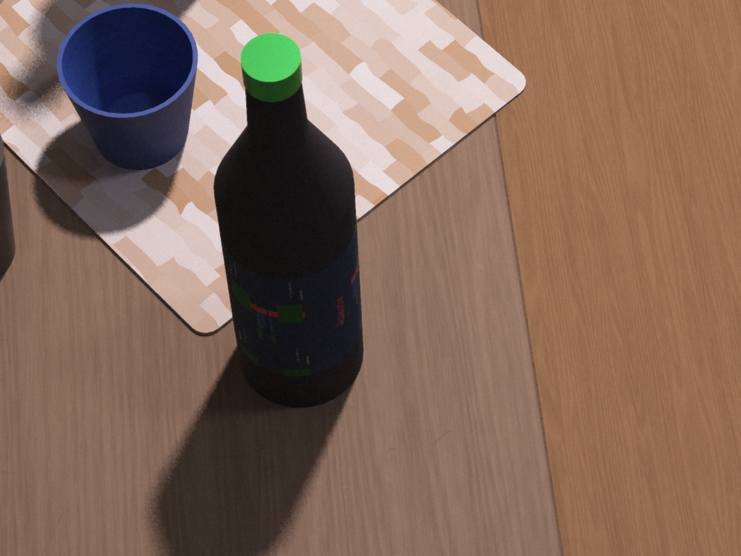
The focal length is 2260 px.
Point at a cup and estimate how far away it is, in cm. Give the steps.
Location: (129, 79)
Edge pixels: (98, 10), (179, 151)
Span in pixels = √((179 − 98)² + (151 − 10)²) = 163 px
Real span ≈ 10.2 cm
Depth = focal length × real span ÷ span in pixels = 2260 × 10.2 ÷ 163 = 141.4 cm
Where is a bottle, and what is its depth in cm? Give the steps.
Location: (289, 239)
Edge pixels: (218, 224), (355, 215)
Span in pixels = √((355 − 218)² + (224 − 215)²) = 137 px
Real span ≈ 7.4 cm
Depth = focal length × real span ÷ span in pixels = 2260 × 7.4 ÷ 137 = 122.1 cm
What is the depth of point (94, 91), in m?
1.448
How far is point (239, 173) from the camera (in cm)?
118.6
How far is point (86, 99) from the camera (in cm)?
143.9
